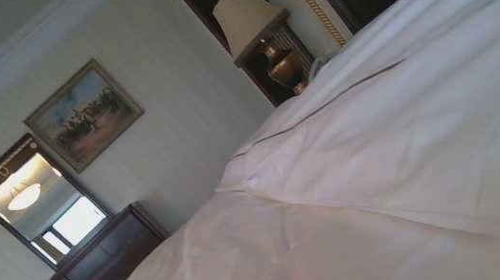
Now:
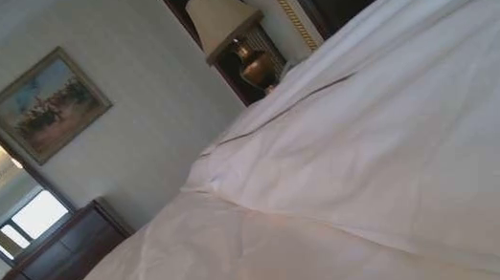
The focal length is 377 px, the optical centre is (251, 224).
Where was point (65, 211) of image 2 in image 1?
[103, 217]
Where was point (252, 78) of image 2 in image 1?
[280, 77]
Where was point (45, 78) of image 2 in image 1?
[81, 90]
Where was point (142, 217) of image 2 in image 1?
[177, 220]
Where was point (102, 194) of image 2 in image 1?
[137, 199]
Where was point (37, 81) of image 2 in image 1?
[74, 93]
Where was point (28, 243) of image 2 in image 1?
[68, 249]
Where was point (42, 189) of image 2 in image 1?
[81, 196]
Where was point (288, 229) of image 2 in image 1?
[336, 220]
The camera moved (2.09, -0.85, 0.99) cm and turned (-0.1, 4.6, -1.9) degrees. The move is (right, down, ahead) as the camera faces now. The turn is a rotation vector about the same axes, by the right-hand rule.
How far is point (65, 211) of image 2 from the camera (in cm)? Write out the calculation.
Match in image 1: (103, 217)
Lens distortion: small
Without the rotation = (103, 217) rotated by (0.1, -4.6, 1.9) degrees = (67, 210)
Parallax in x = 67 - 65 = 2 px, too small to triangulate
Depth ≈ 314.3 cm
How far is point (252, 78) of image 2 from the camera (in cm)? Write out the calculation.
Match in image 1: (280, 77)
Lens distortion: small
Without the rotation = (280, 77) rotated by (0.1, -4.6, 1.9) degrees = (255, 77)
Parallax in x = 255 - 252 = 3 px, too small to triangulate
Depth ≈ 222.2 cm
